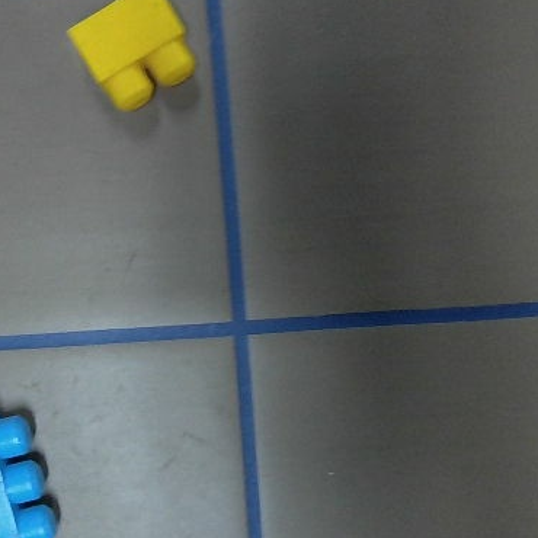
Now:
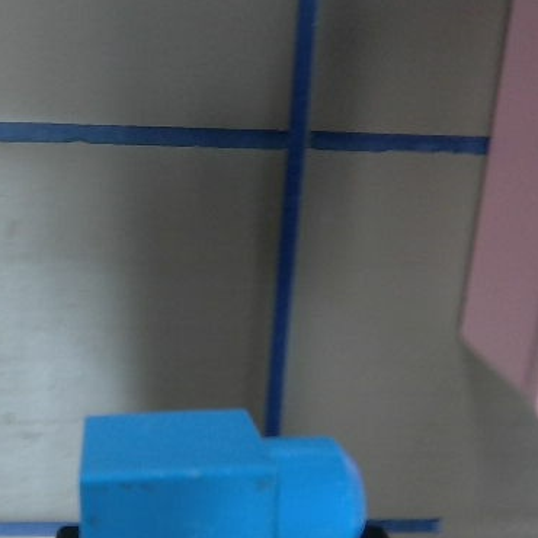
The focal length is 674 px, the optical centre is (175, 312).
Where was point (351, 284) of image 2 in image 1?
out of view
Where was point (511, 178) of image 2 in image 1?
out of view
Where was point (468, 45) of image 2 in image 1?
out of view
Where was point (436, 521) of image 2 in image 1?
out of view
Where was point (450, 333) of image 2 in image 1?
out of view
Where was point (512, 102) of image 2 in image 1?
out of view
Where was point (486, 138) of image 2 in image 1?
out of view
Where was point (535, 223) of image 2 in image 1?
out of view
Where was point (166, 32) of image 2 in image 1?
out of view
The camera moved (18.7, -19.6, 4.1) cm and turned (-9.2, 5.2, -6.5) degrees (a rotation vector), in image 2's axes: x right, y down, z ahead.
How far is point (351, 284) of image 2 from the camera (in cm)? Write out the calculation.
Same point in image 1: out of view, so can't triangulate
Depth by eye: about 39.8 cm
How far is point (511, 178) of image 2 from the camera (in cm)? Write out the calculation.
Same point in image 1: out of view, so can't triangulate
Depth by eye: about 35.2 cm
